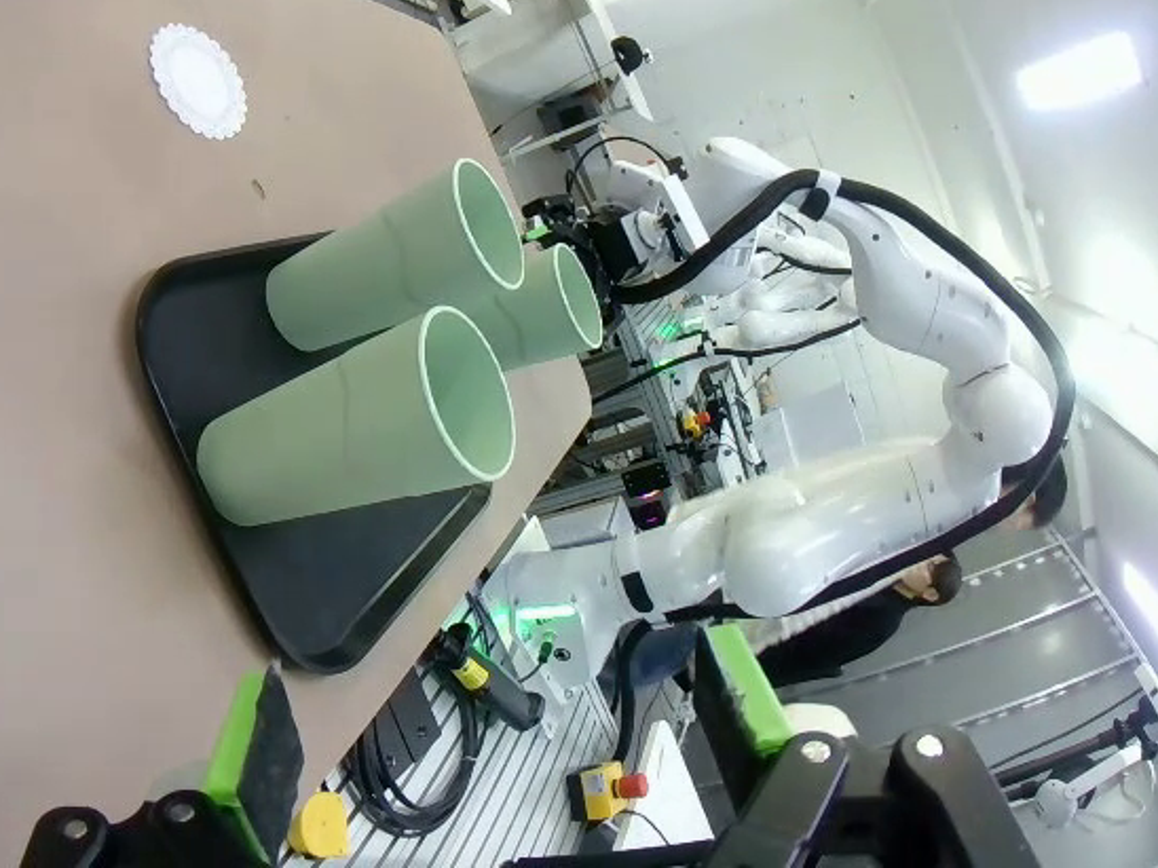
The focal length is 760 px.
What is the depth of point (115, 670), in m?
0.299
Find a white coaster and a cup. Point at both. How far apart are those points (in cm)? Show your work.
White coaster: at (195, 70), depth ≈ 45.0 cm
Cup: at (442, 246), depth ≈ 41.8 cm
Difference across the image ≈ 21.5 cm
Depth difference = 45.0 − 41.8 = 3.2 cm
Total distance = √(difference across the image² + depth difference²) = √(21.5² + 3.2²) = 21.7 cm
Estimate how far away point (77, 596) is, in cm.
29.4
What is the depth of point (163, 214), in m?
0.402
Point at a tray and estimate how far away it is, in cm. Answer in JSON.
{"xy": [322, 581], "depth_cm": 44.2}
